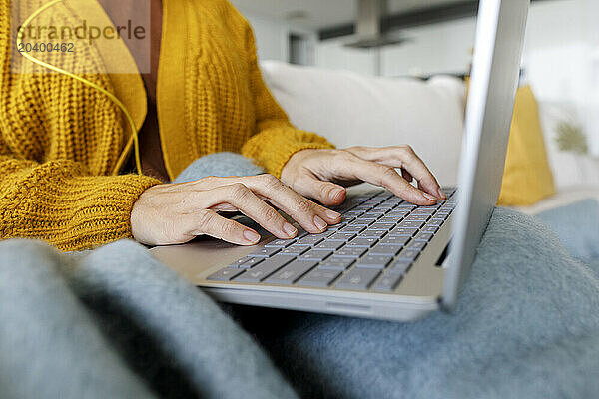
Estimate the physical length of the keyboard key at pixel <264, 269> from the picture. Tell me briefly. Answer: Roughly 4.4 cm at its longest.
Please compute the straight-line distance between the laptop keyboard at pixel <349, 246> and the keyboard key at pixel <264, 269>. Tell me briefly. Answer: I get 7.9 cm.
